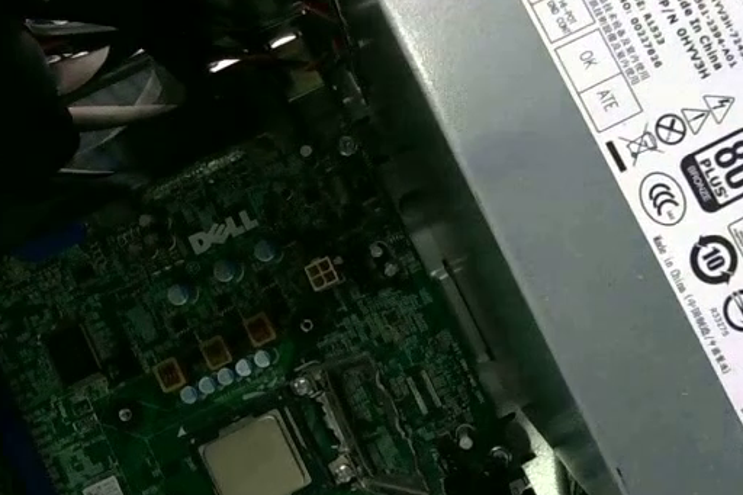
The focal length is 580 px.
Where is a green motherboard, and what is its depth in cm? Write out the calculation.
Pixel: (238, 376)
Edges: (43, 460), (438, 289)
Span in the image = √((438 − 43)² + (460 − 289)²) = 430 px
Real span ≈ 16.1 cm
Depth = focal length × real span ÷ span in the image = 580 × 16.1 ÷ 430 = 21.7 cm
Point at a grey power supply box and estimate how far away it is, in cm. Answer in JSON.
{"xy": [645, 95], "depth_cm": 8.2}
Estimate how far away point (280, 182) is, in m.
0.222
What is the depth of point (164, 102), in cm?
15.1
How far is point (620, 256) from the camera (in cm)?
8.1
